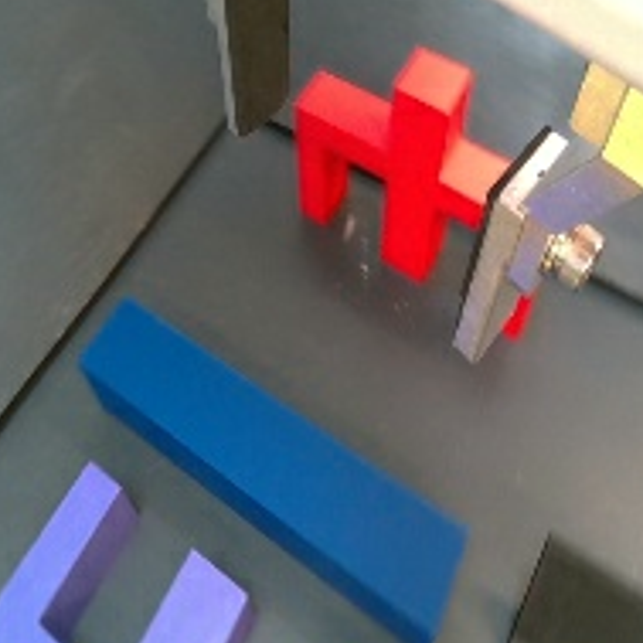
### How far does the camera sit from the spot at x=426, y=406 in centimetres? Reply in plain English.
The distance between the lens and the spot at x=426, y=406 is 29.9 cm.

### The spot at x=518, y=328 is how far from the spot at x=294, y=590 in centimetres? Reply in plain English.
A straight line from the spot at x=294, y=590 to the spot at x=518, y=328 would be 16.8 cm long.

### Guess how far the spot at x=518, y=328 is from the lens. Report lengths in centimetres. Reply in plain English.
The spot at x=518, y=328 is at a depth of 31.1 cm.

